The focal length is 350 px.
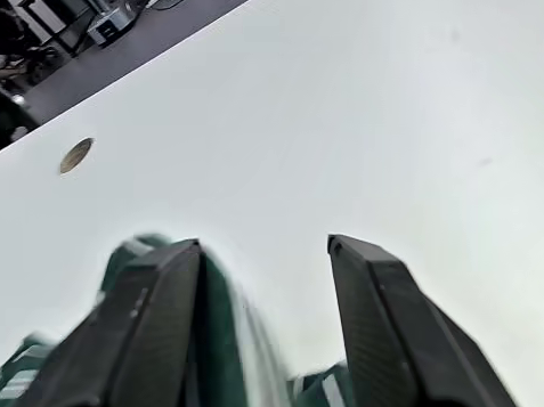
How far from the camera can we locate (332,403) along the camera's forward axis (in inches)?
4.21

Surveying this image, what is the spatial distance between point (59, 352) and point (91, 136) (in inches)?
14.22

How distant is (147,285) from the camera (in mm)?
70

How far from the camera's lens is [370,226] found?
0.512 ft

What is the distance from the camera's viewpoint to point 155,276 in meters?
0.073

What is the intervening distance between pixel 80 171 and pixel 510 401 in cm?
36.7

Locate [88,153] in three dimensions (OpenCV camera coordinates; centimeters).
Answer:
(-18.6, -5.1, 35.4)

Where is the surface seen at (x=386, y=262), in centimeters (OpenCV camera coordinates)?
(2.5, 1.3, 7.5)

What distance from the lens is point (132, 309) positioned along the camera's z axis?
0.065 m

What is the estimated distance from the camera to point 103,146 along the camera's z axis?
348 millimetres

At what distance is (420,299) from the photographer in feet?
0.218

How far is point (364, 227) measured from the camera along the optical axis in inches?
6.19

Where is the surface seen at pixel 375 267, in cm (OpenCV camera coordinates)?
(2.2, 1.4, 7.3)

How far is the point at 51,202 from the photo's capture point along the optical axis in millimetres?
328
